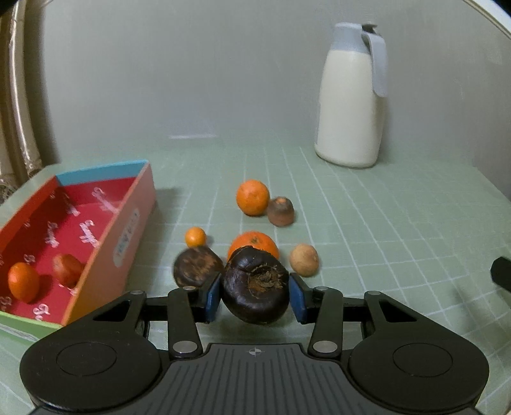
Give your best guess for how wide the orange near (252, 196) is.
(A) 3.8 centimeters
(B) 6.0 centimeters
A
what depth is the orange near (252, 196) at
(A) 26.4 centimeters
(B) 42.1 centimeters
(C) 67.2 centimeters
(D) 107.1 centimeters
A
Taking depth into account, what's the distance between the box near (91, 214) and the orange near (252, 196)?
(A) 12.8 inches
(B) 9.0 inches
B
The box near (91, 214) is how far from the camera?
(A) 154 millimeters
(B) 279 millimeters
B
